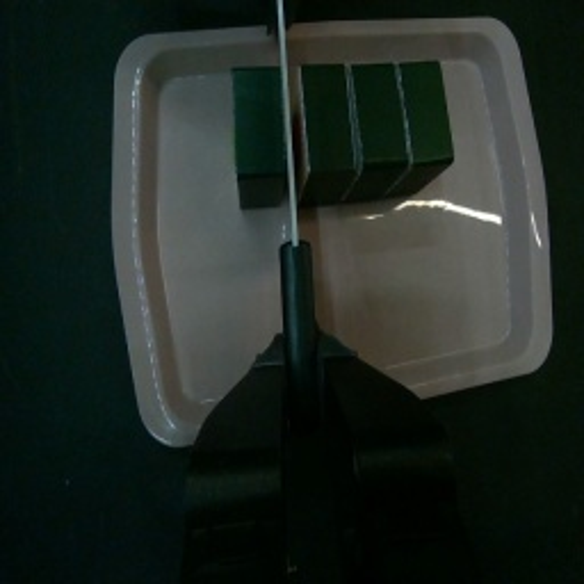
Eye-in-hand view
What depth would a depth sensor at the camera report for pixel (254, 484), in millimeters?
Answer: ~71 mm.
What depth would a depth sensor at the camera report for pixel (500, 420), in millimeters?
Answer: ~172 mm.
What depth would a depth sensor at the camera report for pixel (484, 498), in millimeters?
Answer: ~170 mm.
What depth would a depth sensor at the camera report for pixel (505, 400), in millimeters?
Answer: ~173 mm.
